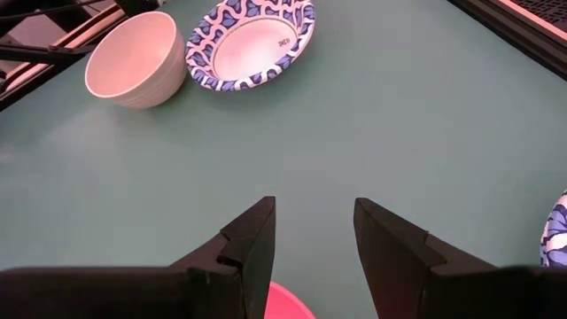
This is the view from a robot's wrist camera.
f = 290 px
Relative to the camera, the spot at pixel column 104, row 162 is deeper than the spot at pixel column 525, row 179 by 16.1 cm.
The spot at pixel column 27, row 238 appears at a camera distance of 39.6 cm.
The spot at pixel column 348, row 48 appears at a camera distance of 37.9 cm.
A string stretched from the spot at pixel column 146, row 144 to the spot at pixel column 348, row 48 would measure 31.1 cm.
